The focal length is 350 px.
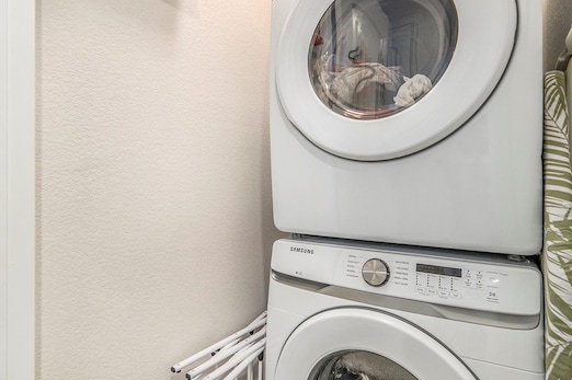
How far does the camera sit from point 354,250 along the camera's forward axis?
91 cm

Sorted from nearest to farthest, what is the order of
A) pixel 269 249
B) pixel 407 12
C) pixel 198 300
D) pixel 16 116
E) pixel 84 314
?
pixel 16 116 < pixel 84 314 < pixel 407 12 < pixel 198 300 < pixel 269 249

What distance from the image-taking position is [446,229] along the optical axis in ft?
2.70

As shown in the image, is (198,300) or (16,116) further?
(198,300)

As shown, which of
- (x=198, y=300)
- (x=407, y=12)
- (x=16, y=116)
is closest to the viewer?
(x=16, y=116)

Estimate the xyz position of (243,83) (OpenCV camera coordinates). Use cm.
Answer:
(-15, -38, 122)

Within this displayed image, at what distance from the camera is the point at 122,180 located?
2.71 ft

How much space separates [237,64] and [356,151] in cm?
58

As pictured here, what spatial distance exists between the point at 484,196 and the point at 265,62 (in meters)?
0.90

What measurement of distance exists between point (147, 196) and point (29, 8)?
18.5 inches

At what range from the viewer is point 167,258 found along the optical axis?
3.14 ft

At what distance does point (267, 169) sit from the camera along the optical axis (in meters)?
1.37

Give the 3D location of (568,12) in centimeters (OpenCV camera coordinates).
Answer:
(74, -47, 95)

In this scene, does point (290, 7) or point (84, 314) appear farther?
point (290, 7)

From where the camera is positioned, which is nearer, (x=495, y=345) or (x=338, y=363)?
(x=495, y=345)

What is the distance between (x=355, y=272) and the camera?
35.0 inches

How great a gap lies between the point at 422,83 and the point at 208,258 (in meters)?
0.78

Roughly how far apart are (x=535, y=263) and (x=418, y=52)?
56 cm

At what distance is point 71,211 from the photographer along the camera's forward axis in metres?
0.73

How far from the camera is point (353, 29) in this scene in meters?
0.97

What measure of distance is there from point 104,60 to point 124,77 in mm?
58

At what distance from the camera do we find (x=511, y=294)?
0.74 meters

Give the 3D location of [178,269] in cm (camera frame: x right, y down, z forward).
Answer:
(-31, 23, 99)
